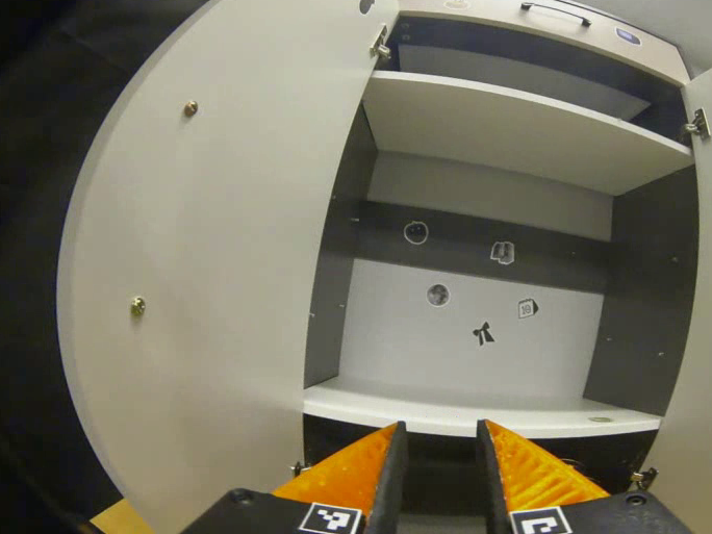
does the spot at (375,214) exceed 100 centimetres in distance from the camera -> No
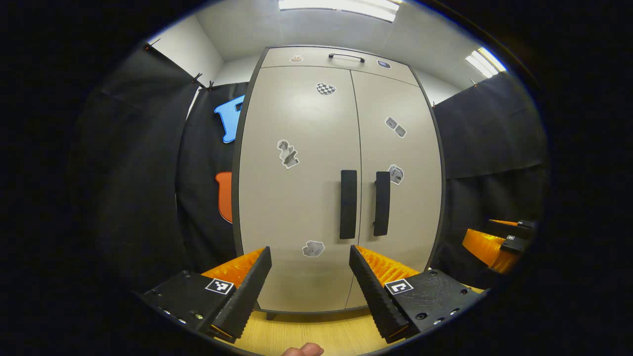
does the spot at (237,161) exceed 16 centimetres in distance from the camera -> Yes
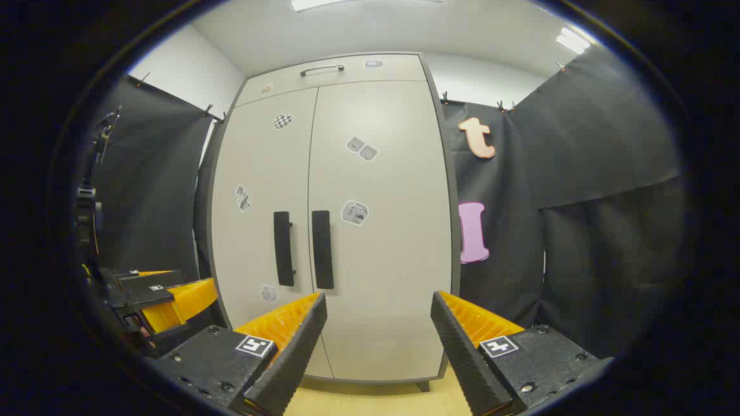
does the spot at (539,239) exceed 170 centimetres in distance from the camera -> No
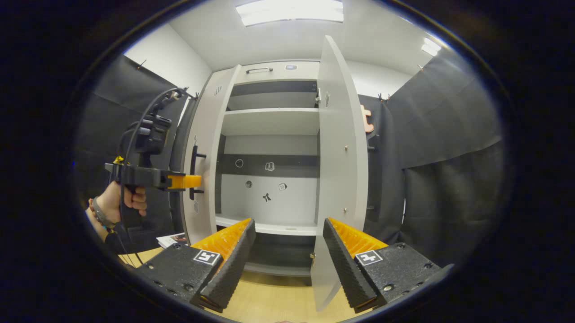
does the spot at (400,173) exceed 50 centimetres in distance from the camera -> Yes
